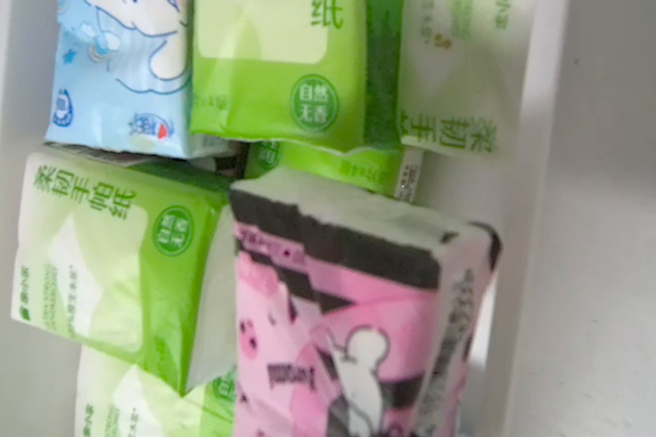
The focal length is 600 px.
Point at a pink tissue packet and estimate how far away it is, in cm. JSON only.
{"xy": [364, 274], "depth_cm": 8.6}
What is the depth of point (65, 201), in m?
0.17
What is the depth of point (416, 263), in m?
0.08
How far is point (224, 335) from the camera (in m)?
0.16
